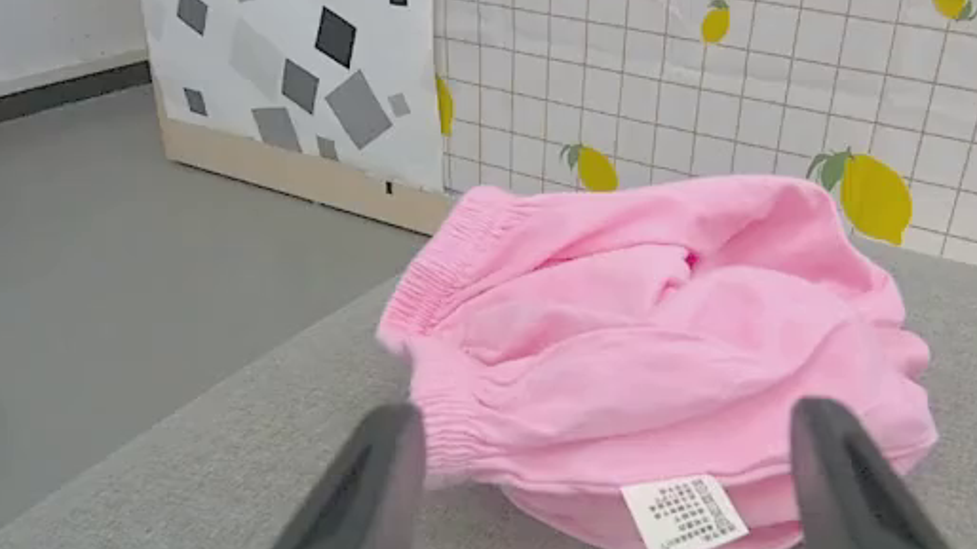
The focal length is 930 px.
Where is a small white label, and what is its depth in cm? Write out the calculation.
Position in the image: (683, 510)
Endpoints: (639, 530), (725, 493)
Apparent span = √((725 − 639)² + (530 − 493)²) = 94 px
Actual span ≈ 2.6 cm
Distance from the camera = focal length × actual span / apparent span = 930 × 2.6 / 94 = 25.7 cm
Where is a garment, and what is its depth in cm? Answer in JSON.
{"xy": [616, 325], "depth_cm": 27.4}
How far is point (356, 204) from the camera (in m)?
1.373
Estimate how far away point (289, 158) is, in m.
1.386
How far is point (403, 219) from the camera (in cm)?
133.8
